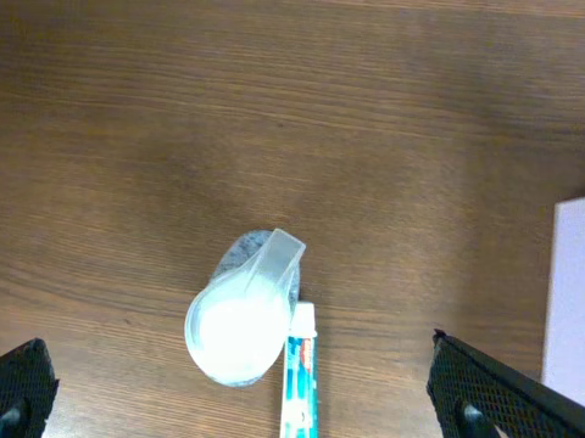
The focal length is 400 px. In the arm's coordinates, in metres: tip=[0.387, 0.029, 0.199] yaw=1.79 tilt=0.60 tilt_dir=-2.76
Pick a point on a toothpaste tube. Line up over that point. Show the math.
Toothpaste tube: pixel (299, 387)
Going straight down, the gripper lands at: (255, 333)
Gap right in the picture ≈ 0.018 m
Gap up in the picture ≈ -0.057 m
Picture right, in the arm's axes = (cos(yaw), sin(yaw)) = (cos(1.79), sin(1.79)) = (-0.217, 0.976)
Picture up, in the arm's axes = (-sin(yaw), cos(yaw)) = (-0.976, -0.217)
Move = gap right · picture right + gap up · picture up = 0.018 · (-0.217, 0.976) + (-0.057) · (-0.976, -0.217) = (0.052, 0.030) m
Goal = tip + move = (0.387, 0.029) + (0.052, 0.030) = (0.439, 0.059) m
Distance to move = √(0.052² + 0.030²) = 0.060 m
Lined up before the move (within 0.02 m)? 0.060 ≥ 0.02, so no
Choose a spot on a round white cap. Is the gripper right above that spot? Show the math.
Round white cap: pixel (301, 329)
Going straight down, the gripper lands at: (255, 333)
Gap right in the picture ≈ 0.020 m
Gap up in the picture ≈ -0.017 m
Picture right, in the arm's axes = (cos(yaw), sin(yaw)) = (cos(1.79), sin(1.79)) = (-0.217, 0.976)
Picture up, in the arm's axes = (-sin(yaw), cos(yaw)) = (-0.976, -0.217)
Move = gap right · picture right + gap up · picture up = 0.020 · (-0.217, 0.976) + (-0.017) · (-0.976, -0.217) = (0.012, 0.023) m
Goal = tip + move = (0.387, 0.029) + (0.012, 0.023) = (0.399, 0.052) m
Distance to move = √(0.012² + 0.023²) = 0.026 m
Lined up (within 0.02 m)? 0.026 ≥ 0.02, so no
